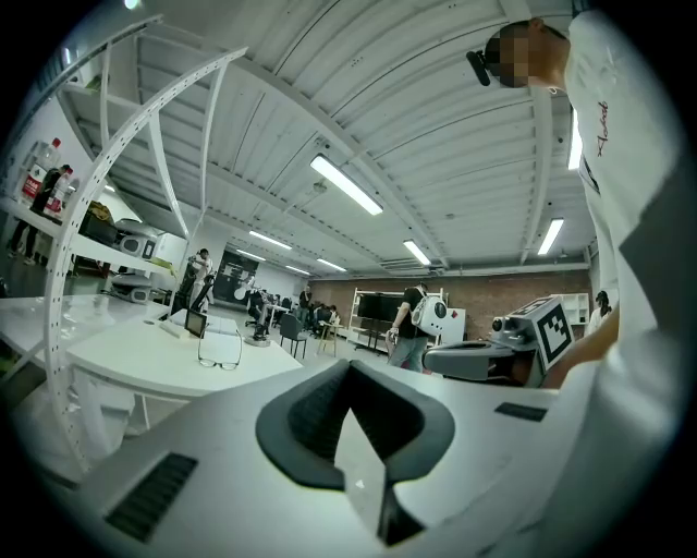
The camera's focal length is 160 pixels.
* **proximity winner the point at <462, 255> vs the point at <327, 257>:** the point at <462, 255>
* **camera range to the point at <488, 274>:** 11.0 ft
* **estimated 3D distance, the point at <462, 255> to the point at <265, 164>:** 15.0 ft
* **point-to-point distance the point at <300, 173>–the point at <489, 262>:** 15.8 ft
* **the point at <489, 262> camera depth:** 11.5 ft
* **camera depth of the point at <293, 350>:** 10.1 ft
